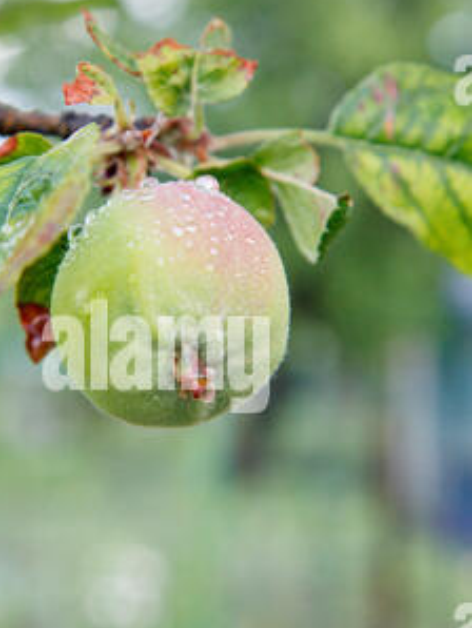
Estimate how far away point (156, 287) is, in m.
0.405
